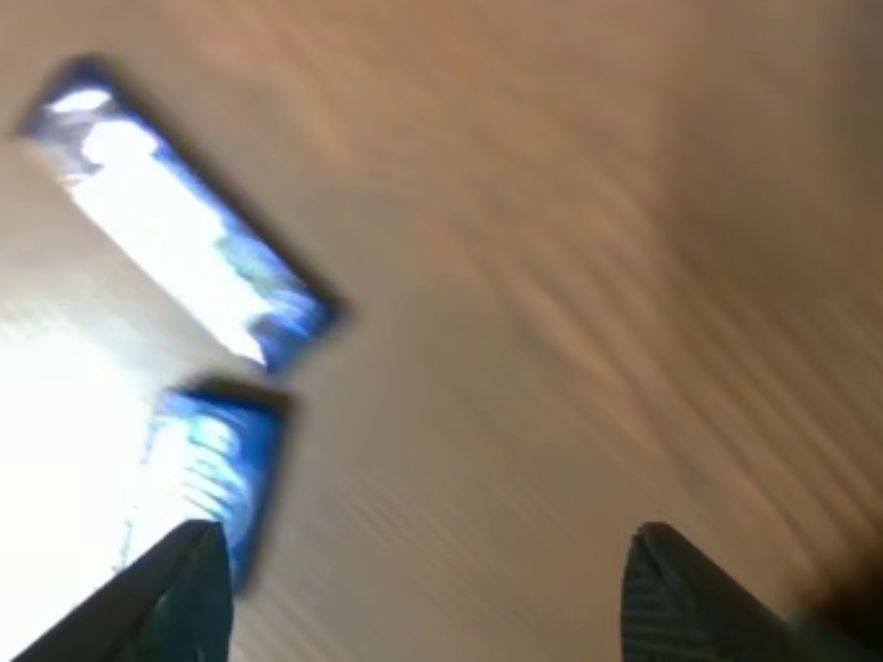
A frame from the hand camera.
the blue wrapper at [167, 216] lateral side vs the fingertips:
Left
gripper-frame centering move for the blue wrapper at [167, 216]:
Left by 9.5 centimeters, then down by 5.0 centimeters
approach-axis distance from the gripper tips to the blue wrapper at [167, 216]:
22.2 centimeters
